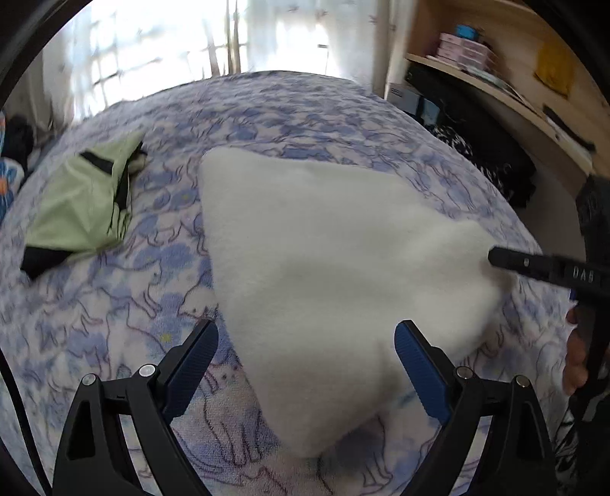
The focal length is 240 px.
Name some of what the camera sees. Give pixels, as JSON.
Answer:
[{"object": "white fleece garment", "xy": [323, 248]}, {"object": "wooden shelf", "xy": [508, 100]}]

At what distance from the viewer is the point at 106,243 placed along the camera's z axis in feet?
0.828

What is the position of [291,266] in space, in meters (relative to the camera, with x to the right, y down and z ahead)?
(-0.009, 0.006, 0.169)

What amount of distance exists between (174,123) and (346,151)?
446 millimetres

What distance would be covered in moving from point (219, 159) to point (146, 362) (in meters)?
0.239

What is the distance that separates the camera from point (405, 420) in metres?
0.169

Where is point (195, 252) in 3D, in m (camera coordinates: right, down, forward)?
(-0.134, -0.009, 0.270)

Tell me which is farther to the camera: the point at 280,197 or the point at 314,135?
the point at 314,135

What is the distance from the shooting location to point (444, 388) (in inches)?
2.43

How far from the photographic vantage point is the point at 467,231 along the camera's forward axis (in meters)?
0.194

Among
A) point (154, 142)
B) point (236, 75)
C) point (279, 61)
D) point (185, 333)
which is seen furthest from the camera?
point (279, 61)

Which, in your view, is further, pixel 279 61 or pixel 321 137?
pixel 279 61

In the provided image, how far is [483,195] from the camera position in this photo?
40.1 centimetres

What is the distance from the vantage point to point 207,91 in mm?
654

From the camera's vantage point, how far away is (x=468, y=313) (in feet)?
0.507

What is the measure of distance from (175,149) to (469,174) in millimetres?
677

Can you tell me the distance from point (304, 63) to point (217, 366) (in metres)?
1.386

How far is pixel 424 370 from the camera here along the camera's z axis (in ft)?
0.257
